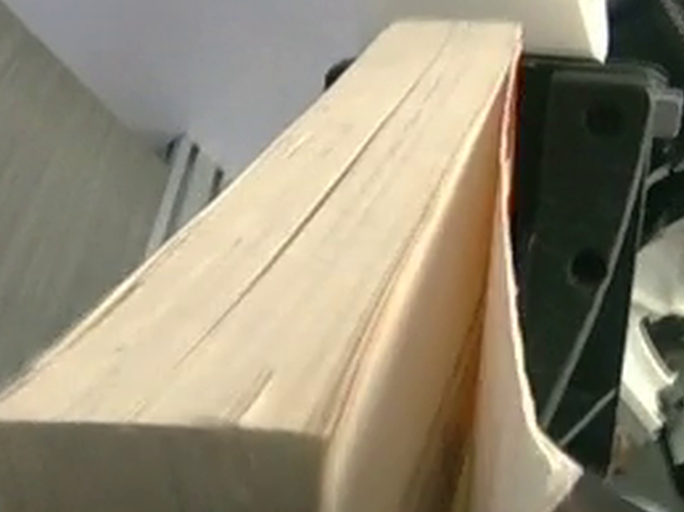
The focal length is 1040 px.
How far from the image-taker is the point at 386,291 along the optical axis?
105mm

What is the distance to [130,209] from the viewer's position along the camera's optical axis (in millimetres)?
744

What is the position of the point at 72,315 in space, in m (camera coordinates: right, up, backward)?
(-0.164, -0.036, -0.625)

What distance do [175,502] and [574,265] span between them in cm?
15.7

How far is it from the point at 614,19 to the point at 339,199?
8.01 inches

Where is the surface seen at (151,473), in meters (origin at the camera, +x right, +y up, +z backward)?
(-0.015, -0.018, -0.083)

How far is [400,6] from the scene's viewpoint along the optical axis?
0.825ft

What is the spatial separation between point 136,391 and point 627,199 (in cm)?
15.9

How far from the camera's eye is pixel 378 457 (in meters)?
0.097

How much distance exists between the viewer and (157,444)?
8.2 cm

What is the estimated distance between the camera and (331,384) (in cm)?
8.8

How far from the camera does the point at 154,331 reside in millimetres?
97

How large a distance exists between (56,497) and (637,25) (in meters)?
0.259

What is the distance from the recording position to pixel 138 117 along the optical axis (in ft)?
2.717

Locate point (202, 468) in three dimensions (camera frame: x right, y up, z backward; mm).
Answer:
(-11, -17, -82)

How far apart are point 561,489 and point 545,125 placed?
13.4 cm

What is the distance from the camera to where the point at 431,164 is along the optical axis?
0.139m
